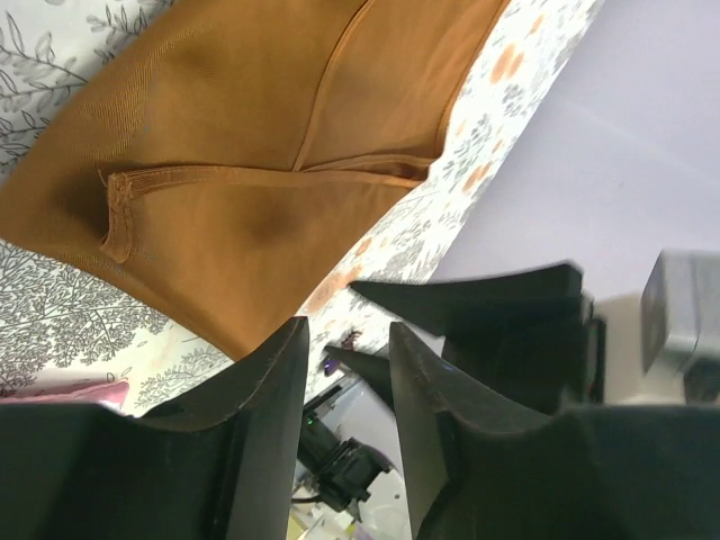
(1) Is the gap between the camera and the point at (277, 437) smaller than 20 cm? Format: JSON
Solution: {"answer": true}
(2) Is it more than 40 cm from the camera to the point at (55, 388)? Format: JSON
Solution: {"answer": false}
(3) By how much does the camera's distance to the point at (514, 227) exceed its distance to the point at (596, 66) in centimeters? Format: JSON
Solution: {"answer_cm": 9.6}
(4) I'm trying to tell which is farther from the camera, the point at (23, 124) or the point at (316, 242). Format: JSON
Solution: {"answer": "point at (316, 242)"}
(5) For the log: distance between the point at (277, 437) and the point at (316, 242) in centimeters? Format: JSON
Solution: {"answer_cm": 21.9}
(6) How far are the point at (23, 124) and the point at (514, 227) from each other in centimeters? Format: JSON
Solution: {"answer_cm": 67.1}
(7) Estimate how far from the lens the point at (547, 360) is. Use centimeters. Format: JSON
Solution: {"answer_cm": 21.2}
